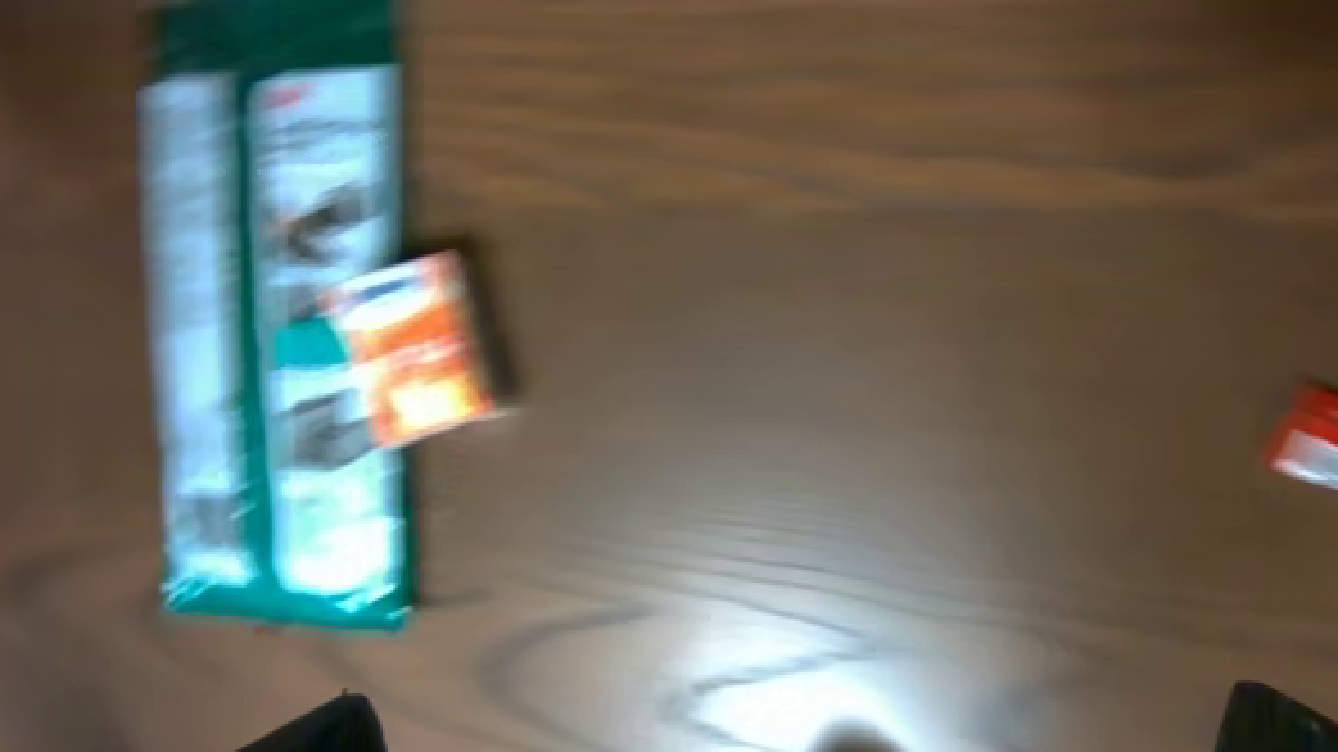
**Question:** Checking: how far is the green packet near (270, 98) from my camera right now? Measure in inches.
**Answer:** 14.9

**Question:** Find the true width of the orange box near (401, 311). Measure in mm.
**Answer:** 52

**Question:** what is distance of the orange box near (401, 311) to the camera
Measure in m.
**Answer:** 0.351

